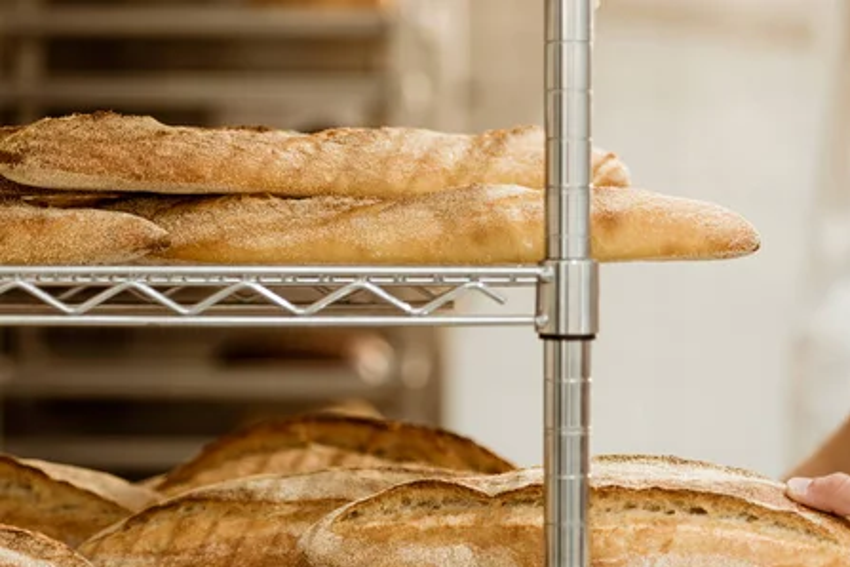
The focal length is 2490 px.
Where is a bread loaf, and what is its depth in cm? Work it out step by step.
Pixel: (442, 225)
Edge pixels: (111, 208), (755, 231)
Apparent size = √((755 - 111)² + (231 - 208)²) = 644 px
Actual size ≈ 38.0 cm
Depth = focal length × actual size / apparent size = 2490 × 38.0 / 644 = 146.9 cm
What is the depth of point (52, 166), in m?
1.46
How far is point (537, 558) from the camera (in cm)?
144.1
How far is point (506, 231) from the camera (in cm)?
145.3
